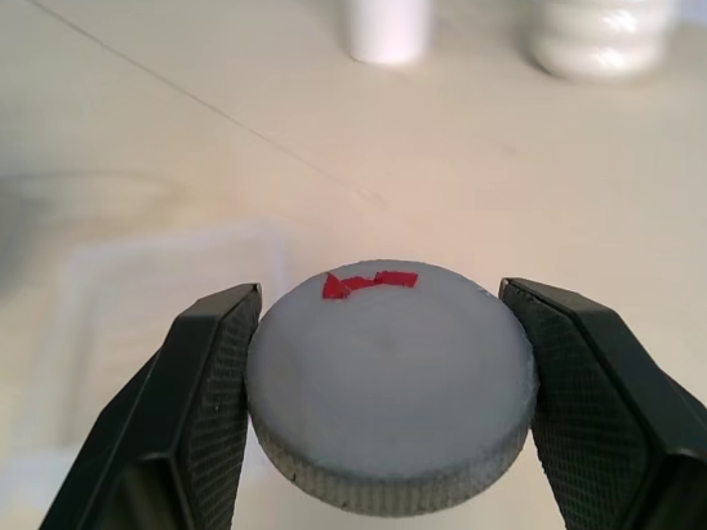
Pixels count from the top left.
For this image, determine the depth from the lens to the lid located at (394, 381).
8 cm
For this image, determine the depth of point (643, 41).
36 cm
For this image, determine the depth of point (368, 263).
10 cm
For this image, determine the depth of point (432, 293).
9 cm
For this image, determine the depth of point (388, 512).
7 cm
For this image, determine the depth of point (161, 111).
39 cm
